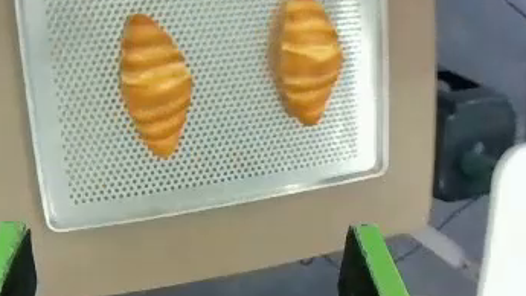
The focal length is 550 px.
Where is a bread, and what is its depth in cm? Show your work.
Pixel: (154, 77)
Edges: (157, 25), (157, 156)
Span in pixels = 156 - 25 = 131 px
True span ≈ 13.2 cm
Depth = focal length × true span / span in pixels = 550 × 13.2 / 131 = 55.4 cm
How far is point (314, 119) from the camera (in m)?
0.589
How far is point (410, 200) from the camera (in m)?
0.679
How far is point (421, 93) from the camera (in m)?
0.656
